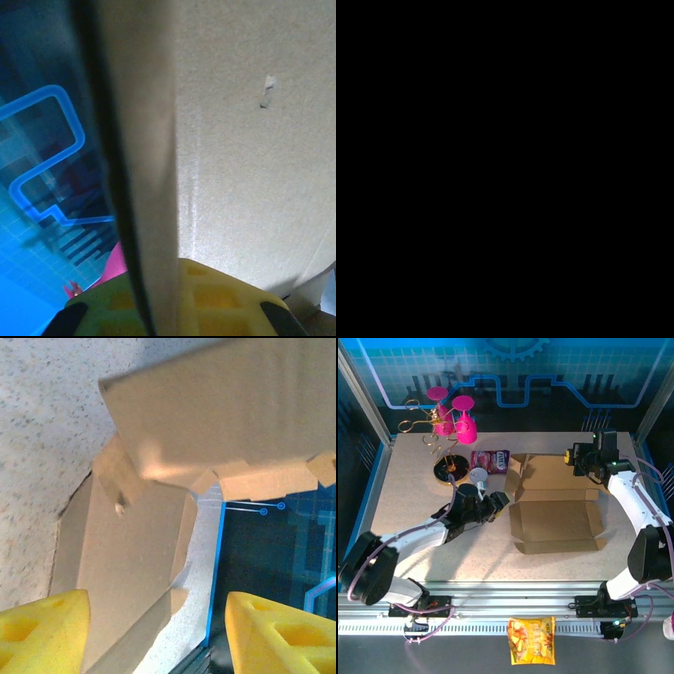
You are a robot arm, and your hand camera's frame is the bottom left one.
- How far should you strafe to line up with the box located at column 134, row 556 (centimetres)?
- My estimate is 3.0 cm left.
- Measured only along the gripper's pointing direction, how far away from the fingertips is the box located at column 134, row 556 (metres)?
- Close to 0.203 m.
